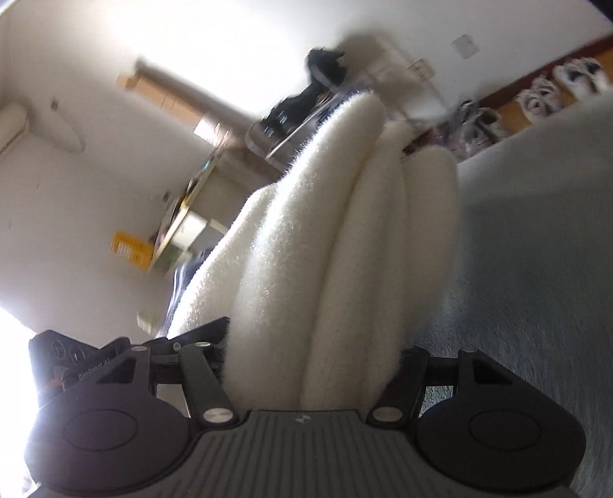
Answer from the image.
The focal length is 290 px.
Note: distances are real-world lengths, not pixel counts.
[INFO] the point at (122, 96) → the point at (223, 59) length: 64.5cm
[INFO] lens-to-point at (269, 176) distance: 136.9cm
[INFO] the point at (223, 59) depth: 103.0cm
